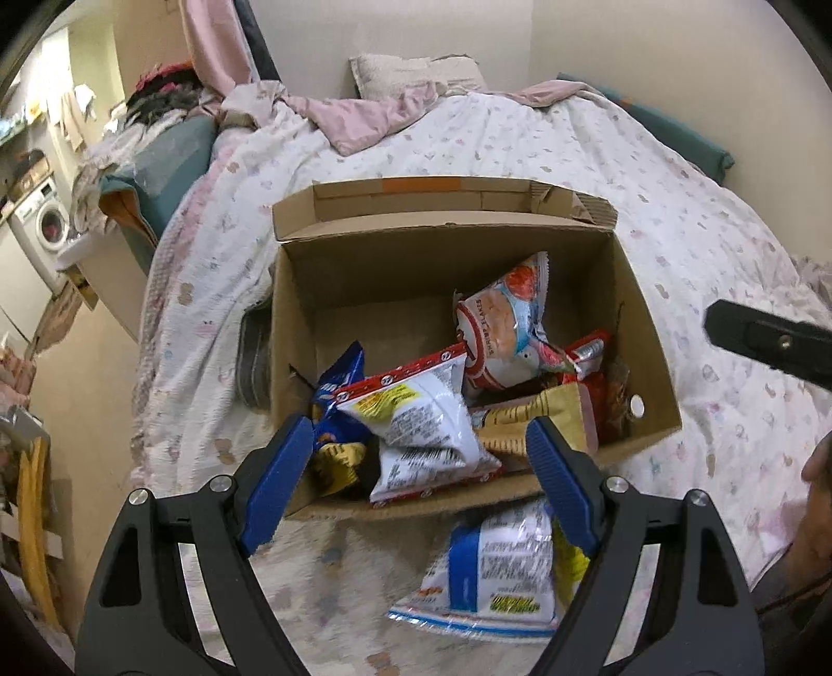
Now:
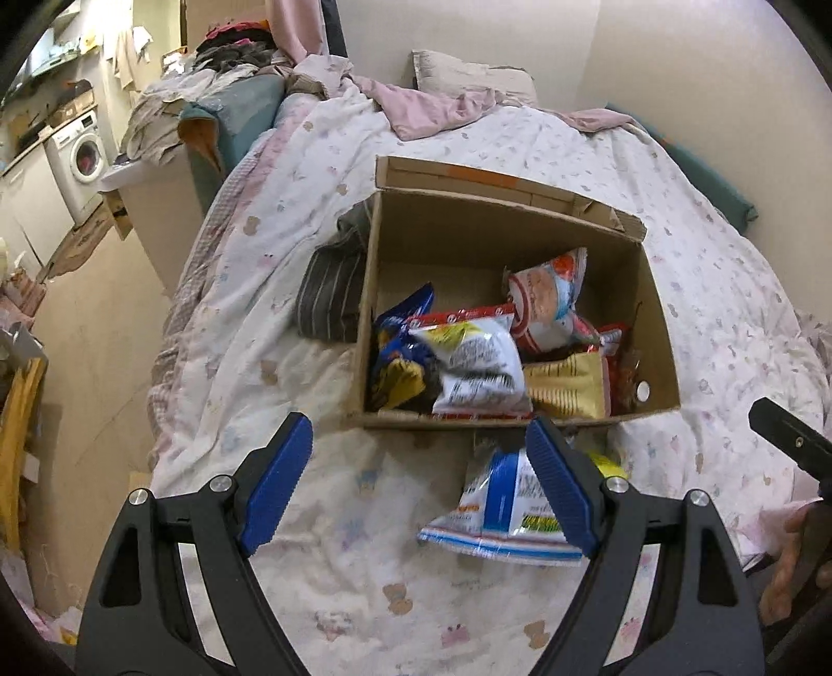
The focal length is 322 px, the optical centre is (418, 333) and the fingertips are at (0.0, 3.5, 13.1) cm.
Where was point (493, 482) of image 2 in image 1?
[453, 565]
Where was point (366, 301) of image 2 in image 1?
[275, 389]
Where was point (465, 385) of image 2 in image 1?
[404, 466]
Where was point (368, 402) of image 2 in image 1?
[317, 482]
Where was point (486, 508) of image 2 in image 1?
[450, 589]
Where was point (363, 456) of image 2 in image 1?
[323, 536]
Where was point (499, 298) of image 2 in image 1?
[449, 334]
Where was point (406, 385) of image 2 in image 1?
[341, 471]
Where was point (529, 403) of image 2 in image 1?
[493, 462]
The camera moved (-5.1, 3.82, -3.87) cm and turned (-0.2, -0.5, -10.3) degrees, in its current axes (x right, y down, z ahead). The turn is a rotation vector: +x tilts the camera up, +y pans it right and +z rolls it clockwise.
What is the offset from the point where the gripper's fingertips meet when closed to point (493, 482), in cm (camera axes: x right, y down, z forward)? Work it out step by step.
Same point in image 1: (453, 565)
Lens distortion: too large to triangulate
Estimated depth: about 18.7 cm
Right of the camera: about 4.8 cm
Down from the camera: about 9.6 cm
From the fingertips = (right, down, depth) - fingertips = (4.8, 9.6, 18.7) - (0.0, 3.5, 13.1) = (4.8, 6.1, 5.6) cm
Is that point where the fingertips would close? no
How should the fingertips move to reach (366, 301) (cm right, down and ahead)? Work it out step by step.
Same point in image 1: (275, 389)
Lens distortion: too large to triangulate
Estimated depth: about 21.0 cm
Right of the camera = (x - centre x) * depth / focal length = (366 - 418) * 21.0 / 322 = -3.4 cm
Down from the camera = (y - centre y) * depth / focal length = (301 - 333) * 21.0 / 322 = -2.1 cm
From the fingertips = (right, down, depth) - fingertips = (-3.4, -2.1, 21.0) - (0.0, 3.5, 13.1) = (-3.4, -5.6, 7.9) cm
Is that point where the fingertips would close? no
